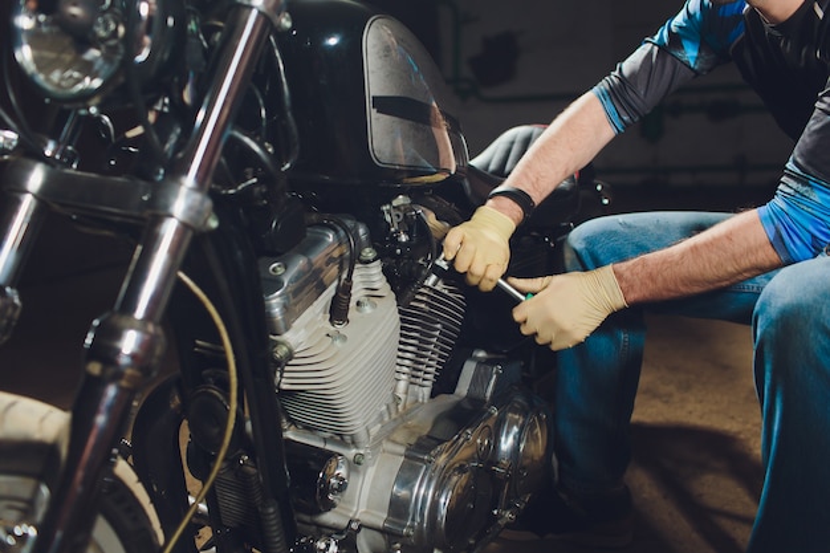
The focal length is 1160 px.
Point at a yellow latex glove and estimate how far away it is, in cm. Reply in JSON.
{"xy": [568, 305], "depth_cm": 155.4}
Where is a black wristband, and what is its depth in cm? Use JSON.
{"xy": [516, 199], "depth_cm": 163.9}
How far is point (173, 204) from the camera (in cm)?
109.1
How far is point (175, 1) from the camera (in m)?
1.19
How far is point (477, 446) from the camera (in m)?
1.53
